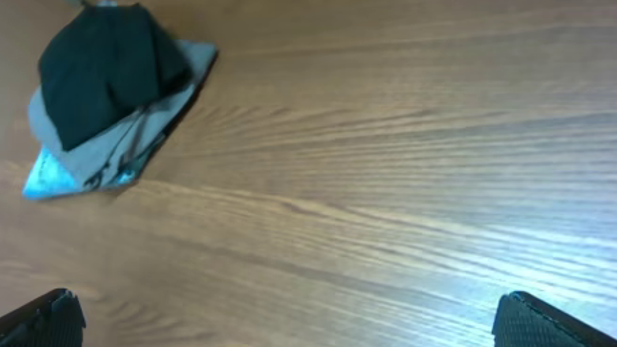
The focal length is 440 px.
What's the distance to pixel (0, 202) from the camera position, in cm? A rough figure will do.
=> 77cm.
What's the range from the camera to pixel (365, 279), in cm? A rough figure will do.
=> 45cm.
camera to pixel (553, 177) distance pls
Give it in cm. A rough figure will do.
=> 41cm.
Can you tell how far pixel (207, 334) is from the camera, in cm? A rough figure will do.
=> 50cm.
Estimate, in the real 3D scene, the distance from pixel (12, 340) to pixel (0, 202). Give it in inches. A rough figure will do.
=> 34in.
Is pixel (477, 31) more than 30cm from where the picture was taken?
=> Yep.
